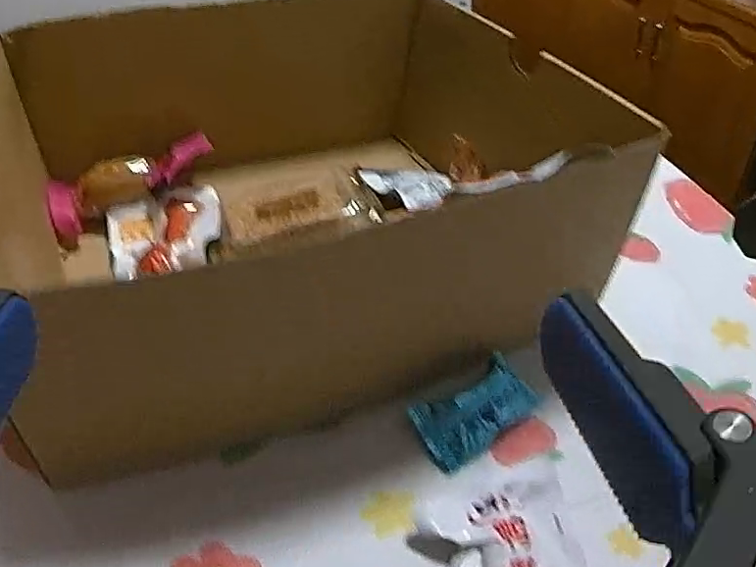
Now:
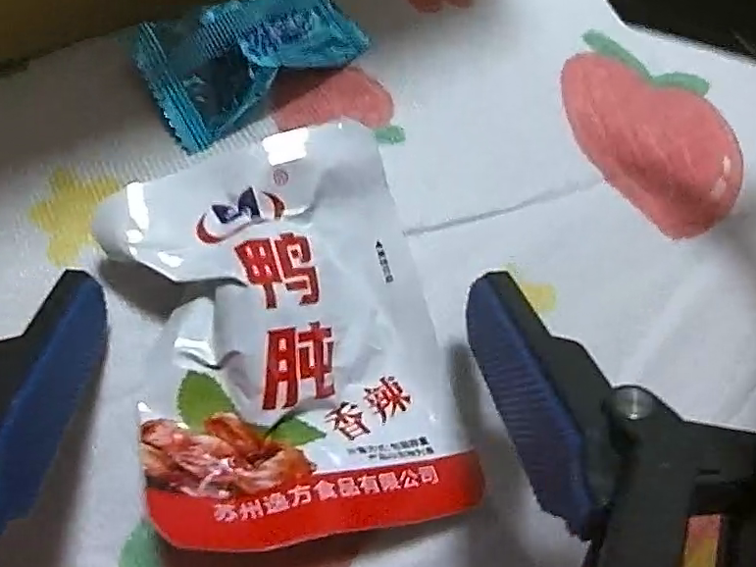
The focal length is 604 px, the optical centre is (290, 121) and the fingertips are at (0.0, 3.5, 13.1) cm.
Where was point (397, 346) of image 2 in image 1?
[565, 564]
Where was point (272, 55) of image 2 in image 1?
[494, 419]
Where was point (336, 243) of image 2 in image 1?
[535, 518]
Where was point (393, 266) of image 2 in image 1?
[563, 525]
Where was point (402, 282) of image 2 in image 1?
[567, 533]
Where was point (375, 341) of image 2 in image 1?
[555, 563]
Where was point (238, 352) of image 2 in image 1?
out of view
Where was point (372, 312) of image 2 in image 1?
[553, 549]
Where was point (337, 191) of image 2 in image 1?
[535, 492]
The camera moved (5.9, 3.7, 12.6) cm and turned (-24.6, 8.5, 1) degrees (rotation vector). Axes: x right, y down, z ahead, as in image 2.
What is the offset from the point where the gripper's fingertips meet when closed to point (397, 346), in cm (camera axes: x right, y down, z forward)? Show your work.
Same point in image 1: (565, 564)
Lens distortion: too large to triangulate
Depth ≈ 12.1 cm
Right of the camera ≈ 2.3 cm
Down from the camera ≈ 4.8 cm
From the fingertips = (right, down, depth) - fingertips = (2.3, 4.8, 12.1) - (0.0, 3.5, 13.1) = (2.3, 1.3, -1.0) cm
Between the fingers? maybe
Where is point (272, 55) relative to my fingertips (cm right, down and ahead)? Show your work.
Same point in image 1: (494, 419)
Lens distortion: too large to triangulate
Depth ≈ 16.2 cm
Right of the camera = (x - centre x) × depth / focal length = (272 - 290) × 16.2 / 604 = -0.5 cm
Down from the camera = (y - centre y) × depth / focal length = (55 - 121) × 16.2 / 604 = -1.8 cm
From the fingertips = (right, down, depth) - fingertips = (-0.5, -1.8, 16.2) - (0.0, 3.5, 13.1) = (-0.5, -5.3, 3.1) cm
Between the fingers? no
